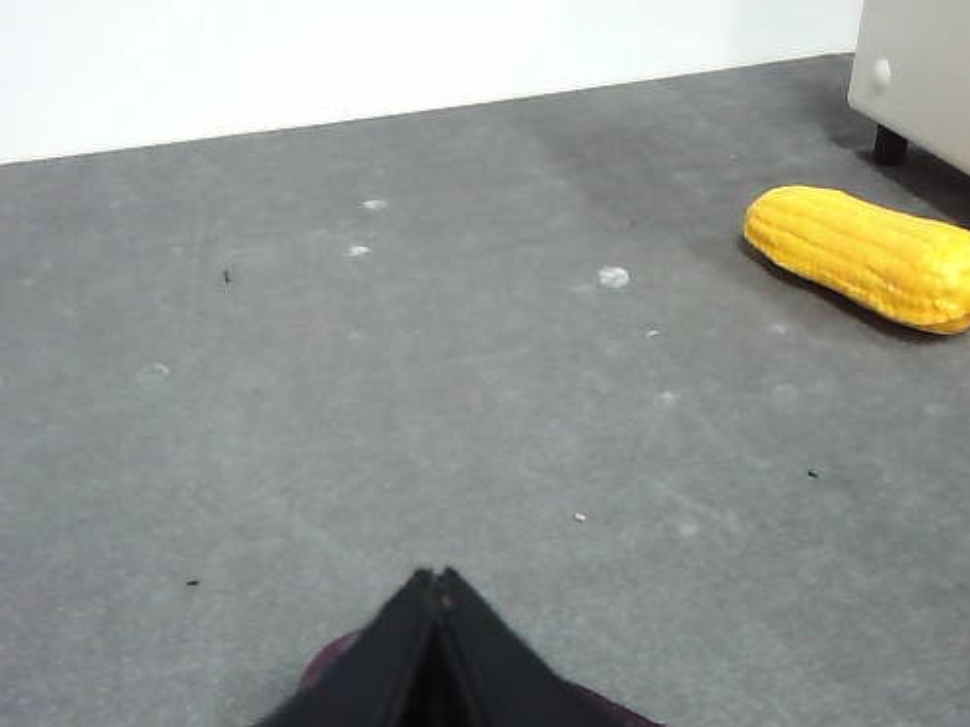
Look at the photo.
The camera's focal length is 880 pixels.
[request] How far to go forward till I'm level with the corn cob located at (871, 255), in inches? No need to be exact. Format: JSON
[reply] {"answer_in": 11}
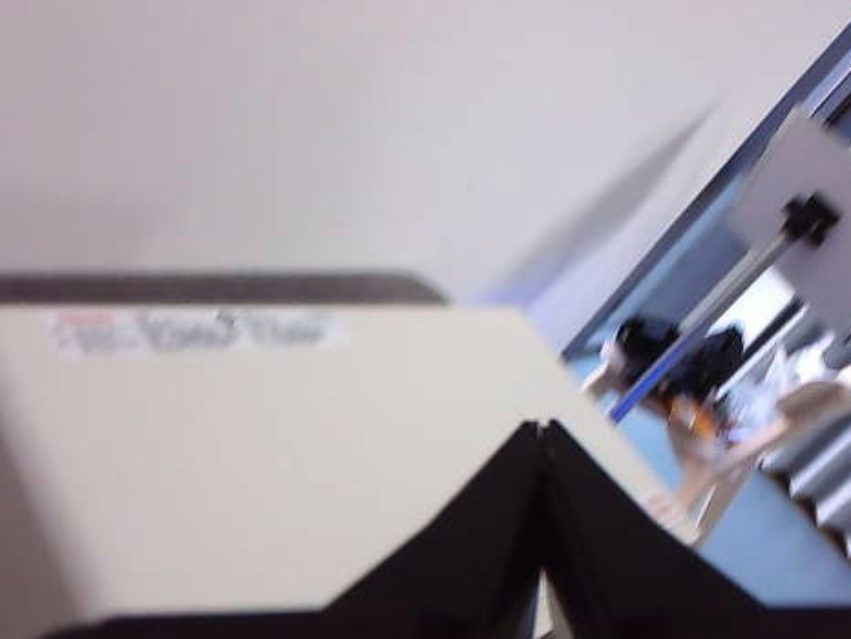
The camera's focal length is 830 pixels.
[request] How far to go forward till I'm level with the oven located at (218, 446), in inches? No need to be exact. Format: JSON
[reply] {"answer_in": 8}
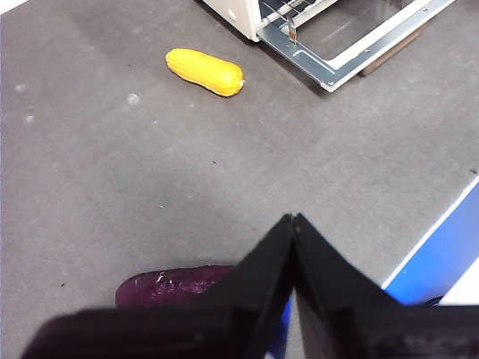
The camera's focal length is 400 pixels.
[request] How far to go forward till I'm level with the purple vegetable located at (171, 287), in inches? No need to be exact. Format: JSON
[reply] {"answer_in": 9}
